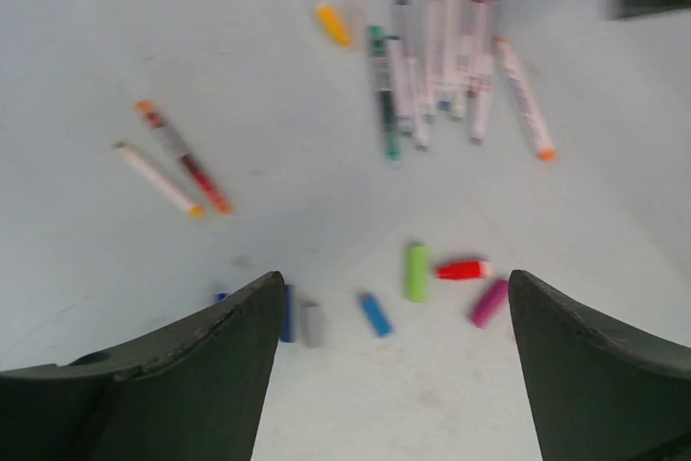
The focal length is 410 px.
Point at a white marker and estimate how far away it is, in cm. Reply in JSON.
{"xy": [535, 127], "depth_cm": 32.8}
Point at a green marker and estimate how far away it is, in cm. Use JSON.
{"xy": [376, 38], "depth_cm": 33.6}
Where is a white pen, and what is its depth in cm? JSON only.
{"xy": [416, 138], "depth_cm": 32.7}
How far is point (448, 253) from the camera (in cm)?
31.6
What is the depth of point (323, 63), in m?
0.338
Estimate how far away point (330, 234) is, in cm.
31.6
